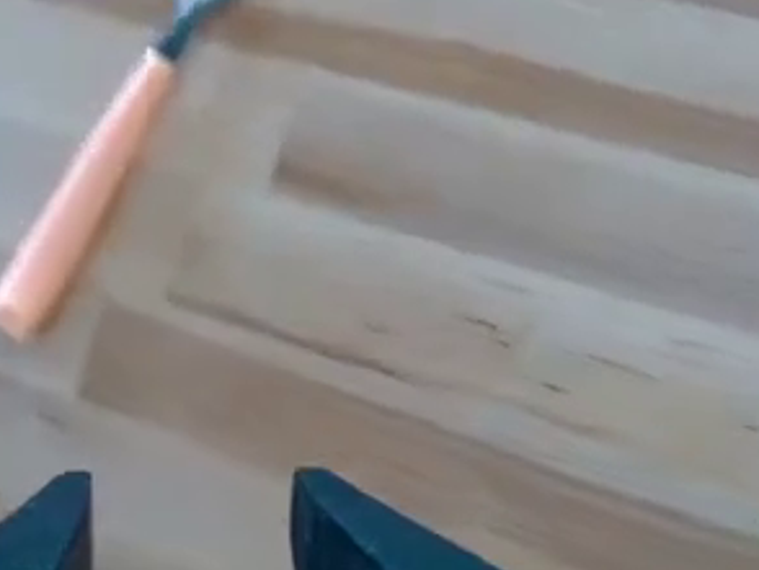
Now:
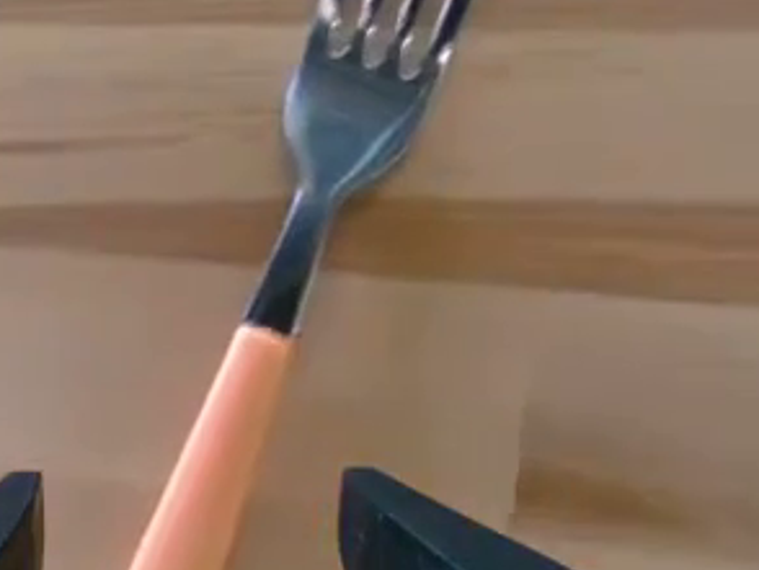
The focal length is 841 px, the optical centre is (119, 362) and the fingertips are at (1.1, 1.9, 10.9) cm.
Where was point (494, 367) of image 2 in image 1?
[275, 104]
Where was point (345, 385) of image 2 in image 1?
[197, 100]
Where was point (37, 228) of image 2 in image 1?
out of view
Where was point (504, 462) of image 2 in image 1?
[271, 157]
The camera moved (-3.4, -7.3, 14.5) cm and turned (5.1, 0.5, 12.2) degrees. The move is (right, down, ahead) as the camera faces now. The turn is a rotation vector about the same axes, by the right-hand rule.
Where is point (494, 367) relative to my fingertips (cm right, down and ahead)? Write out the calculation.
In image 1: (275, 104)
Lens distortion: small
Without the rotation = (275, 104) rotated by (-5.1, -0.5, -12.2) degrees = (215, 158)
Parallax in x = 215 − 494 = -279 px
Pixels from centre = 215 − 119 = 96 px
Depth = (focal length × move right − pixels from centre × move ahead) / parallax = (841 × (-3.4) − 96 × 14.5) / (-279) = (-2859.4 − 1392) / (-279) = -4251.4 / (-279) = 15.2 cm
Right of the camera = (x − centre x) × depth / focal length = (494 − 119) × 15.2 / 841 = 6.8 cm
Down from the camera = (y − centre y) × depth / focal length = (367 − 362) × 15.2 / 841 = 0.1 cm
Offset = (right, down, depth) − fingertips = (6.8, 0.1, 15.2) − (1.1, 1.9, 10.9) = (5.7, -1.8, 4.3) cm
Would the fingertips close on that exact spot? no
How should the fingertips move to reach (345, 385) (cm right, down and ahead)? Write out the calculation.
In image 1: (197, 100)
Lens distortion: small
Without the rotation = (197, 100) rotated by (-5.1, -0.5, -12.2) degrees = (140, 170)
Parallax in y = 170 − 385 = -215 px
Pixels from centre = 170 − 362 = -192 px
Depth = (focal length × move down − pixels from centre × move ahead) / parallax = (841 × (-7.3) − (-192) × 14.5) / (-215) = (-6139.3 − (-2784)) / (-215) = -3355.3 / (-215) = 15.6 cm
Right of the camera = (x − centre x) × depth / focal length = (345 − 119) × 15.6 / 841 = 4.2 cm
Down from the camera = (y − centre y) × depth / focal length = (385 − 362) × 15.6 / 841 = 0.4 cm
Offset = (right, down, depth) − fingertips = (4.2, 0.4, 15.6) − (1.1, 1.9, 10.9) = (3.1, -1.5, 4.7) cm
Would the fingertips close on that exact spot? no
